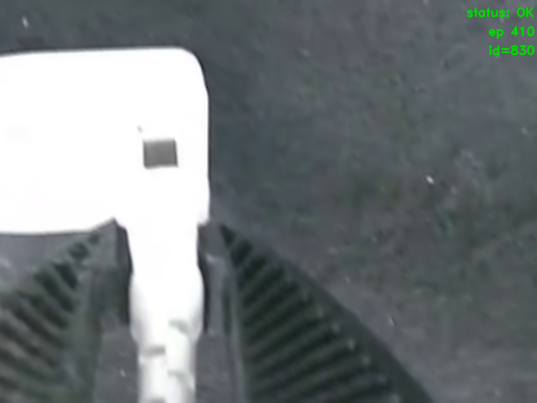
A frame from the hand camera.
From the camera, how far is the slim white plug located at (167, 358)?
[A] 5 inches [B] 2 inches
A
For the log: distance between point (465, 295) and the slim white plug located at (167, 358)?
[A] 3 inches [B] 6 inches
A
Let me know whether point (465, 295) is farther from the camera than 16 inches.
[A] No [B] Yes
A
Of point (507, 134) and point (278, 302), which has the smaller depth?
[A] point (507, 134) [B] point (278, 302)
B
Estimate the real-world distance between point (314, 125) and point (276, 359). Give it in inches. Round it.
2 inches
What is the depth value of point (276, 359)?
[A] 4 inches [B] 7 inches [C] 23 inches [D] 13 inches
A
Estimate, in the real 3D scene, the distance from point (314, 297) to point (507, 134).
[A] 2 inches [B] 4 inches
A
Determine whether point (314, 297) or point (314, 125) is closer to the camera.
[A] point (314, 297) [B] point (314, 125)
A
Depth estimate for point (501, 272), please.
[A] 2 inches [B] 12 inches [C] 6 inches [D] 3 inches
C
